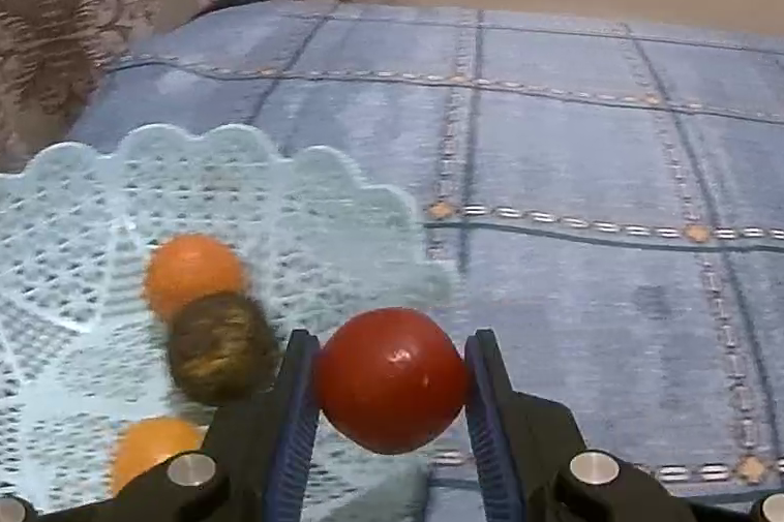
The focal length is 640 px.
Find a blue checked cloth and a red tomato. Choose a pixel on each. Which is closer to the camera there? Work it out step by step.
Blue checked cloth: at (650, 202), depth ≈ 30.2 cm
Red tomato: at (391, 379), depth ≈ 10.7 cm
Compare the depths: 10.7 < 30.2
Closer to the camera: red tomato
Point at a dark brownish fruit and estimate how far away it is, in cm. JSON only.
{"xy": [224, 351], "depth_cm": 19.4}
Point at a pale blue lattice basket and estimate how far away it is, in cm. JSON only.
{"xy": [0, 351], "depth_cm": 21.1}
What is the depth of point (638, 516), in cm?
6.5
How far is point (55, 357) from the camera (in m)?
0.223
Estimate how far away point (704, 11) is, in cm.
104.0
